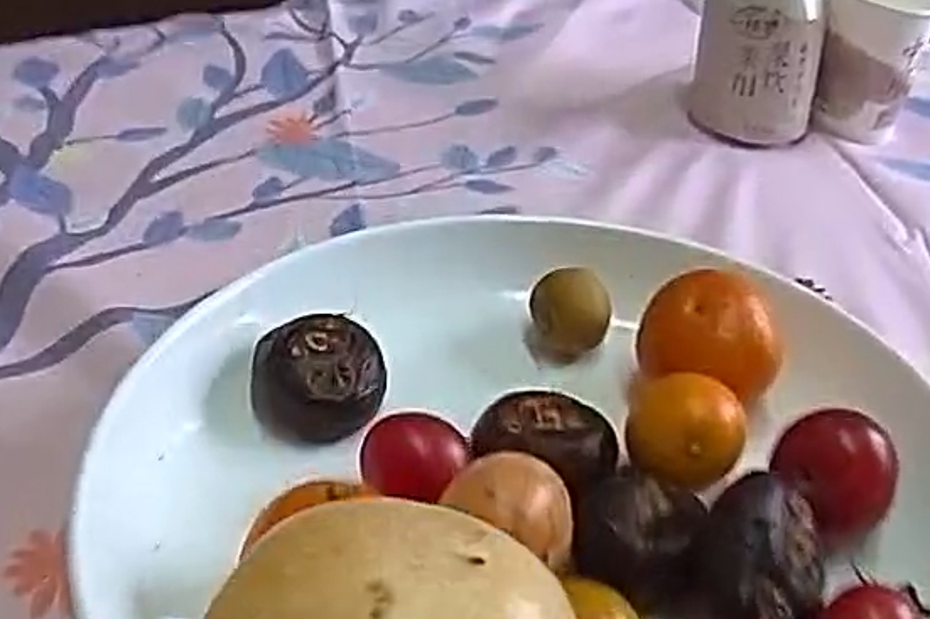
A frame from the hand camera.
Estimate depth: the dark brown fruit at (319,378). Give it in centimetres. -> 30.6 centimetres.
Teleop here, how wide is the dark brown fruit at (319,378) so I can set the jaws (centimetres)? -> Just about 4.0 centimetres.
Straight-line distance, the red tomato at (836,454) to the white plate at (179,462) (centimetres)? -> It's about 18.4 centimetres.
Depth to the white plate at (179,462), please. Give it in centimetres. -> I'd say 29.3 centimetres.
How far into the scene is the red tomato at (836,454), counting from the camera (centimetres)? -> The red tomato at (836,454) sits about 26.5 centimetres away.
